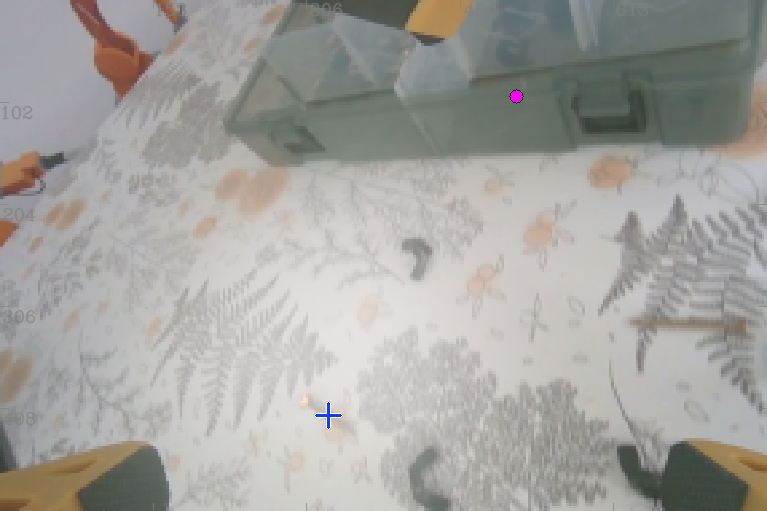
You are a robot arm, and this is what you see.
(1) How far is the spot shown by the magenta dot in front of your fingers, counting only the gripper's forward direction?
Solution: About 166 millimetres.
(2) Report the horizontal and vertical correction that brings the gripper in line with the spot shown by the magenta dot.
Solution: Right by 45 millimetres; up by 46 millimetres.
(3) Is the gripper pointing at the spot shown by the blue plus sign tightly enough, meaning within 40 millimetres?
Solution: No.
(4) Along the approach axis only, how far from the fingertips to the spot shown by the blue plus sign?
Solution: About 121 millimetres.
